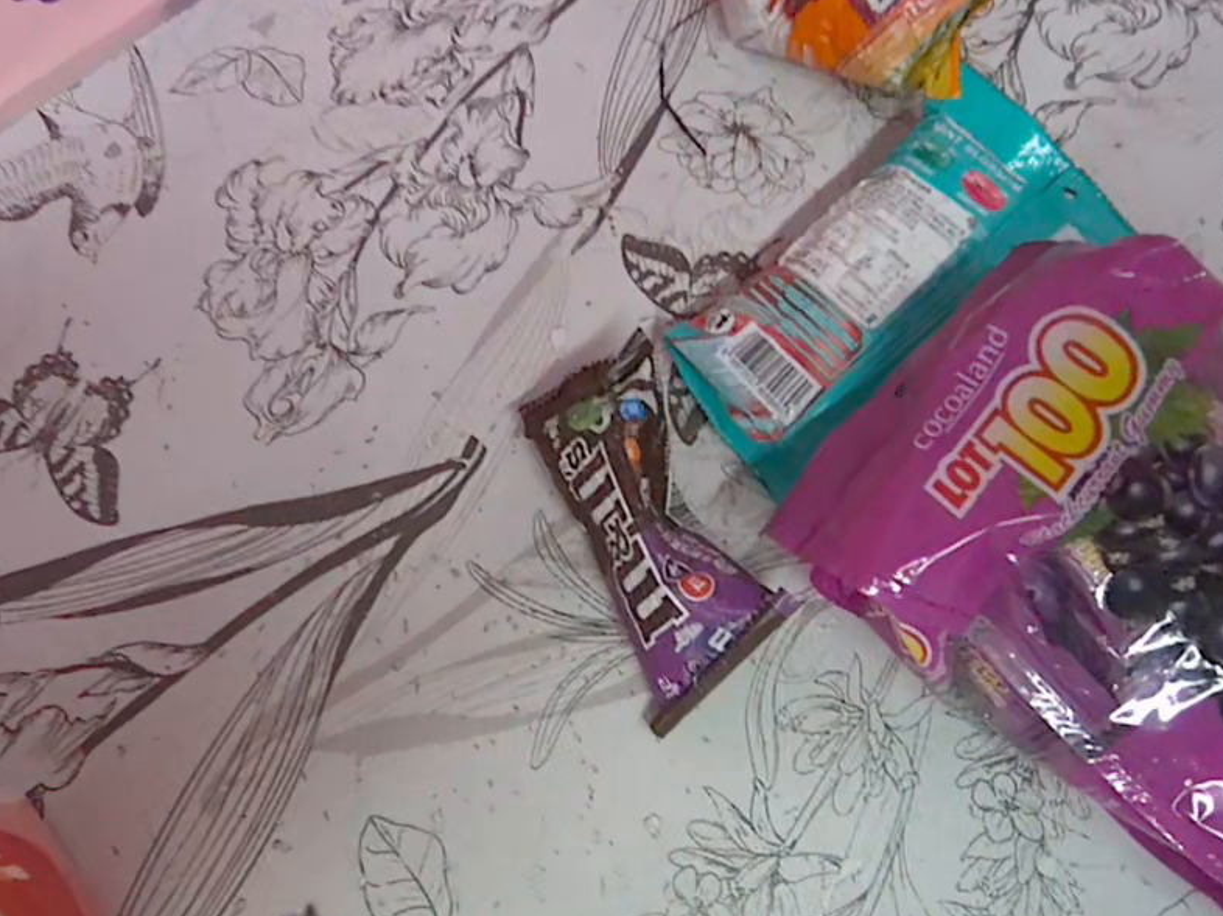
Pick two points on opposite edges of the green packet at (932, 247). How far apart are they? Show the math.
Real size ~ 16.8 cm
Opposite edges: (716, 424), (1058, 146)
Apparent size = sqrt((1058 - 716)**2 + (424 - 146)**2) = 441 px
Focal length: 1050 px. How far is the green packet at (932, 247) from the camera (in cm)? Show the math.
Depth = focal length * real size / apparent size = 1050 * 16.8 / 441 = 40.0 cm
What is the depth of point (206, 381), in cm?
42.6
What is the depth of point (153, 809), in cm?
35.6
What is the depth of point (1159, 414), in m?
0.282
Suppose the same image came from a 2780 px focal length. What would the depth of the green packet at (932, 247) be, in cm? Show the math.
Depth = focal length * real size / apparent size = 2780 * 16.8 / 441 = 105.9 cm
